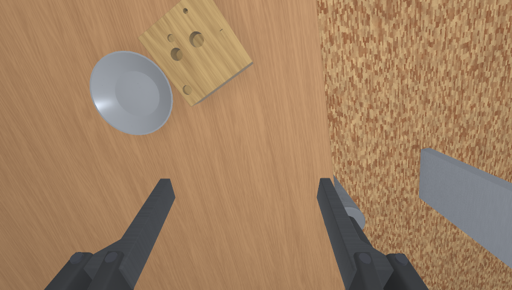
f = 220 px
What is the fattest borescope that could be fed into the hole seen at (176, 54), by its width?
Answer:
1.9 centimeters
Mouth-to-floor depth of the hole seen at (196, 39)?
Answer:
2.1 centimeters
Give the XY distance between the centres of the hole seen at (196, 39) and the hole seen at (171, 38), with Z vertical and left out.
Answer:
3.9 centimeters
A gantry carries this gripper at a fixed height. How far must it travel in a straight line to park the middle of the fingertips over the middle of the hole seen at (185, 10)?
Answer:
18.8 centimeters
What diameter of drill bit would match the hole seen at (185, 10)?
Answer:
0.7 centimeters
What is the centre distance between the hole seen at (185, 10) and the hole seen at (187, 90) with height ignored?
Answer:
11.3 centimeters
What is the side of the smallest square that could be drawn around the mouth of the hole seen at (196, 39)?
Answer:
2.2 centimeters
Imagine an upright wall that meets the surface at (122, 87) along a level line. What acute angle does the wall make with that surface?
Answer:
90°
